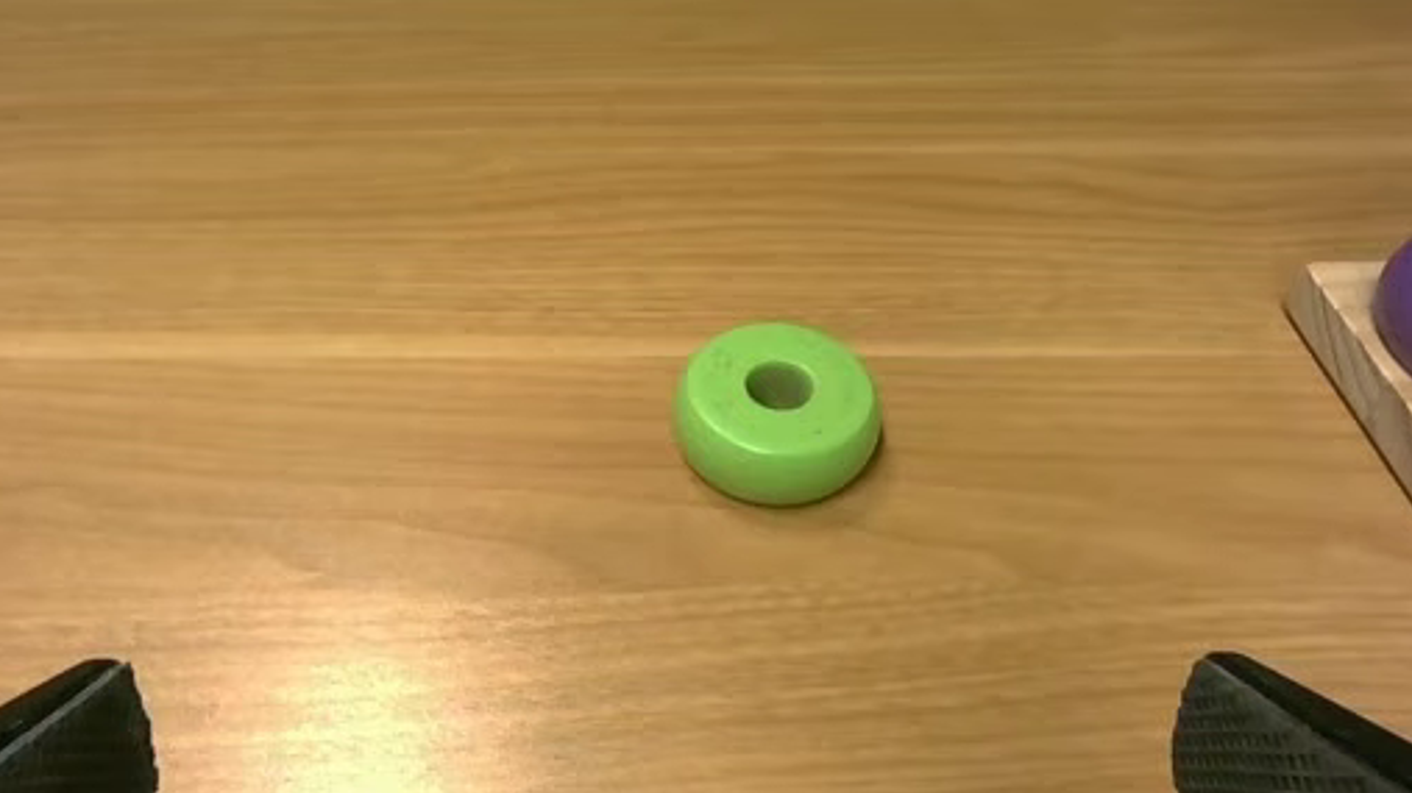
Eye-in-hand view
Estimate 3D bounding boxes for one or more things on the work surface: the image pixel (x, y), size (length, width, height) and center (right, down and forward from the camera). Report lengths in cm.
1. green toy ring: [770, 413]; [5.0, 4.7, 2.0]; [1.7, 0.7, 28.0] cm

